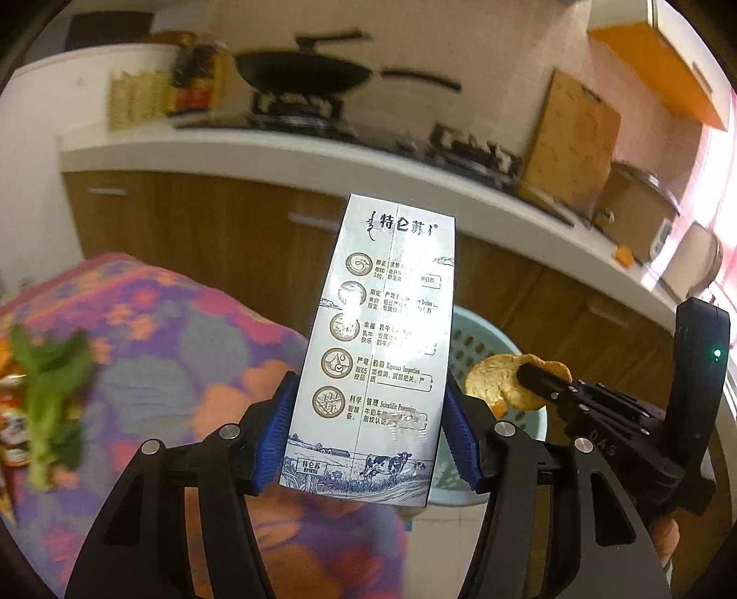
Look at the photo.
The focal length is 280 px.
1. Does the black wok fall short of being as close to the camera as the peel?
yes
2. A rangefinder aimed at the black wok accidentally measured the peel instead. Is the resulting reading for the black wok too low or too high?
too low
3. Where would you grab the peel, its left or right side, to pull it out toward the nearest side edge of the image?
right
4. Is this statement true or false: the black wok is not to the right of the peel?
true
